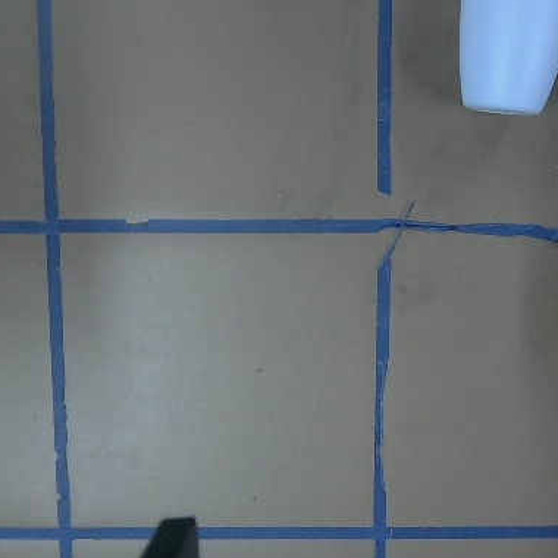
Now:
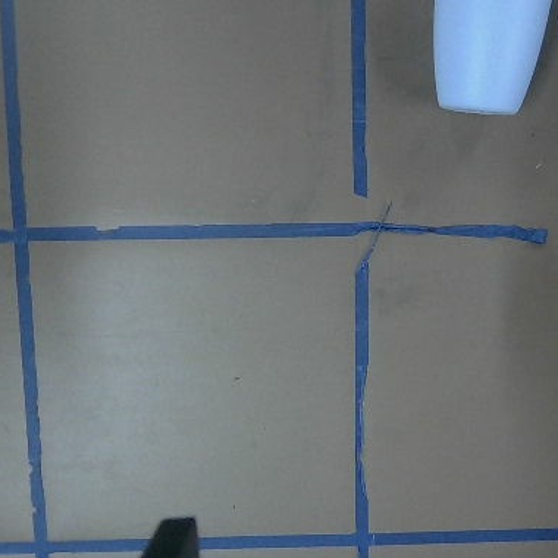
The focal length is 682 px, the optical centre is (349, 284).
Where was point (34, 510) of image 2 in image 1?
[59, 496]
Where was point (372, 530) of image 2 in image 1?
[390, 524]
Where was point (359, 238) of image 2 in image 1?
[381, 235]
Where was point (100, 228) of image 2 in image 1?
[130, 221]
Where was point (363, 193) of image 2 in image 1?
[386, 190]
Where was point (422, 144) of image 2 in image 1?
[445, 143]
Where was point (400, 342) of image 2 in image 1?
[420, 338]
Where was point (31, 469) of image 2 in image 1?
[57, 456]
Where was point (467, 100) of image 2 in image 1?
[491, 100]
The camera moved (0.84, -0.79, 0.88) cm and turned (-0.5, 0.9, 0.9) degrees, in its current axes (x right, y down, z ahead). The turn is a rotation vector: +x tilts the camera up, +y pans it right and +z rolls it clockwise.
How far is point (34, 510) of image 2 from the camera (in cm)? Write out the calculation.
Match in image 1: (59, 496)
Lens distortion: small
Corrected for the turn = (59, 496) rotated by (0.5, -0.9, -0.9) degrees = (50, 496)
Shift in x = 50 − 34 = 16 px
Pixels from centre = 50 − 349 = -299 px
Depth = (focal length × move right − pixels from centre × move ahead) ÷ shift = (682 × 0.84 − (-299) × 0.88) ÷ 16 = (572.88 − (-263.12)) ÷ 16 = 836 ÷ 16 = 52.2 cm
